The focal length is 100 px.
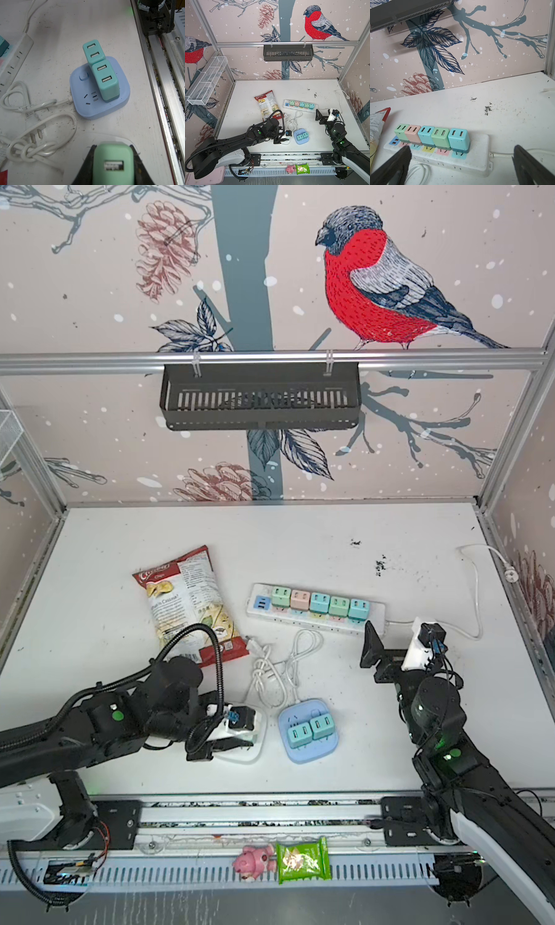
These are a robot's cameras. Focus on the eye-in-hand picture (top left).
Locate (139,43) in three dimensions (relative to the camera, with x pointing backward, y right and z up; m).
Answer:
(-0.227, 0.112, 0.109)

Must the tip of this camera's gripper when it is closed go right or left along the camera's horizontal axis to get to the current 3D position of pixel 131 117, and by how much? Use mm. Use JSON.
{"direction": "right", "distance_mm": 51}

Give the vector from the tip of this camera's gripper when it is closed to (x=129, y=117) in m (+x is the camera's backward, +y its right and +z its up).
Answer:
(-0.081, 0.047, 0.008)

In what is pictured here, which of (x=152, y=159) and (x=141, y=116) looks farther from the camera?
(x=141, y=116)

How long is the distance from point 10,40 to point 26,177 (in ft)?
0.956

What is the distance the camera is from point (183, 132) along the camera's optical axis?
0.140 metres

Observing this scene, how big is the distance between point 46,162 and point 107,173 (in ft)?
0.531

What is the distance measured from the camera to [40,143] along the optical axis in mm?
207

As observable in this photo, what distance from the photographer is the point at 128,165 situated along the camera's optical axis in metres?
0.064

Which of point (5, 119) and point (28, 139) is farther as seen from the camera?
point (5, 119)

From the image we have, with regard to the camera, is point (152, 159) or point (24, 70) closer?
point (152, 159)

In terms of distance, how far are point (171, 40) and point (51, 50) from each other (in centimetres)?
29.8

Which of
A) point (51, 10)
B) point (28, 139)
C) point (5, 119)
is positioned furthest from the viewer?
point (51, 10)

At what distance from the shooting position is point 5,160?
21.6cm

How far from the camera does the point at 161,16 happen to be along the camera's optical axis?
0.706 ft

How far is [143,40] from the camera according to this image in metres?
0.227

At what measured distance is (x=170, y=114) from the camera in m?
0.157

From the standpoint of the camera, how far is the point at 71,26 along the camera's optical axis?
31.8cm

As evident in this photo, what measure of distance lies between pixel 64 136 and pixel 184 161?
0.634 feet

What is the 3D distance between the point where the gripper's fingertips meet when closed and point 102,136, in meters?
0.084

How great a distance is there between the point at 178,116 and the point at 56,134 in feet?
0.701

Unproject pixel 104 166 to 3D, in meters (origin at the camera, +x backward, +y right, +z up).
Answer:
(-0.067, 0.009, -0.044)

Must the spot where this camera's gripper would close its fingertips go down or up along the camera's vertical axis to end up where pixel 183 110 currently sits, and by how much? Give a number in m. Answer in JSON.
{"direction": "up", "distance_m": 0.019}

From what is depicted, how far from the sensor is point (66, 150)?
0.188 meters

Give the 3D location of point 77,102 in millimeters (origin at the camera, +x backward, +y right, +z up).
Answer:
(-182, -22, -15)

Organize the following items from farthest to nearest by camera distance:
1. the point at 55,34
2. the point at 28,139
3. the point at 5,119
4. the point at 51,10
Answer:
the point at 51,10 → the point at 55,34 → the point at 5,119 → the point at 28,139

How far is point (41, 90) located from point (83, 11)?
260 millimetres
